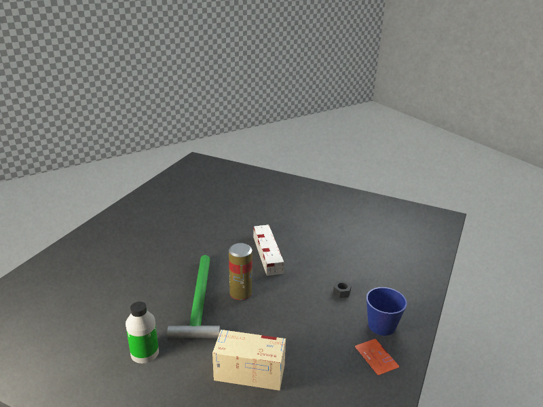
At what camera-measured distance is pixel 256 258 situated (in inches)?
52.72

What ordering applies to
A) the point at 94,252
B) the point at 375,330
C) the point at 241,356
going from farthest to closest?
the point at 94,252 → the point at 375,330 → the point at 241,356

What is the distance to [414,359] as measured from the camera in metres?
1.044

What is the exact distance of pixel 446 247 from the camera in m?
1.401

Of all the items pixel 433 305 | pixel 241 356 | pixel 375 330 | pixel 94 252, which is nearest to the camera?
pixel 241 356

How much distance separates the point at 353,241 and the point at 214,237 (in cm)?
39.2

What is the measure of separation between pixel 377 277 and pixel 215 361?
19.93 inches

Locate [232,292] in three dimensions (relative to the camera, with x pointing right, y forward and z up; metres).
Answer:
(-0.092, 1.183, -0.210)

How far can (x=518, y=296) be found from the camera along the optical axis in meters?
2.582

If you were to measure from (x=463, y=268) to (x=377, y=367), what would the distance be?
76.82 inches

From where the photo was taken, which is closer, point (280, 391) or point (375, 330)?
point (280, 391)

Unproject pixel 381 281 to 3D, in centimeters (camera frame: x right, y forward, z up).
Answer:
(27.6, 126.6, -19.6)

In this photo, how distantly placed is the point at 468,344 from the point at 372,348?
1.431m

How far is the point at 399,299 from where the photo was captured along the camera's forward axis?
1.111 meters

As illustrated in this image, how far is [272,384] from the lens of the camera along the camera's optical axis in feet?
3.157

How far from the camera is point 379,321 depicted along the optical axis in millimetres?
1076

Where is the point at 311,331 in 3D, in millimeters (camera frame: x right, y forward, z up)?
(89, 1107, -282)

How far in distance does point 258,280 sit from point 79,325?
1.393 ft

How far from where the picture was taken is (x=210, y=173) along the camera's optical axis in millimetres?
1765

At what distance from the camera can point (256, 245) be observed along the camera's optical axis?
1.378 m

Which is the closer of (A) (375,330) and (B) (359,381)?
(B) (359,381)

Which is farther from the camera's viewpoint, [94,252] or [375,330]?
[94,252]

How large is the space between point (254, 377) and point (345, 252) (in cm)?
51.3
